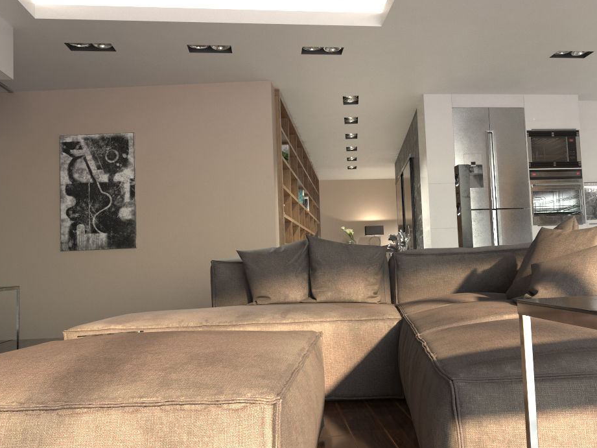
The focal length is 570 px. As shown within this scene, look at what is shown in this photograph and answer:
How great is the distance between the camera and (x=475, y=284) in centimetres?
315

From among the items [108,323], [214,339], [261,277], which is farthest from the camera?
[261,277]

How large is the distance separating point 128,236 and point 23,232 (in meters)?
1.07

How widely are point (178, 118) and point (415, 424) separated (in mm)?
4871

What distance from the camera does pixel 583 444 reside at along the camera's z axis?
1.14 metres

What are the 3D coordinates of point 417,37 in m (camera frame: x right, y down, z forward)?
(1.01, -1.58, 4.74)

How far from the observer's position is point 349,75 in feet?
18.7

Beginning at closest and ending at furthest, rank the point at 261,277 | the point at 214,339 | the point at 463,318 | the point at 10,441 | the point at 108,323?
the point at 10,441 → the point at 214,339 → the point at 463,318 → the point at 108,323 → the point at 261,277

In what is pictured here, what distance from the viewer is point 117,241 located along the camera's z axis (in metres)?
5.88

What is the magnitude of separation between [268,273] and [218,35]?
242 centimetres

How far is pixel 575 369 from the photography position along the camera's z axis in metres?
1.19

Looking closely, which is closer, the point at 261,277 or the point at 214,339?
the point at 214,339

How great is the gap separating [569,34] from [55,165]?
5.05 metres

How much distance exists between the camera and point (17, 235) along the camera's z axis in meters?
6.03

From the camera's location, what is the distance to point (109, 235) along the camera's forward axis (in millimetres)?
5893

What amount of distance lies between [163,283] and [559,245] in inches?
170

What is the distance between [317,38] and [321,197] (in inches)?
326

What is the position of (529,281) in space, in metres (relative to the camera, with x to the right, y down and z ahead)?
(0.98, 0.24, 2.33)

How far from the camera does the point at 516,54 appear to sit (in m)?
5.16

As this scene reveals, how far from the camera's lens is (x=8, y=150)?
609 cm

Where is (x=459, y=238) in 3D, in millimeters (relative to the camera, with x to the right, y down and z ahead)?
(1112, 103, 3845)

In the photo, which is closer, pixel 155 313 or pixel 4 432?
pixel 4 432

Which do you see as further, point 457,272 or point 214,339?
point 457,272
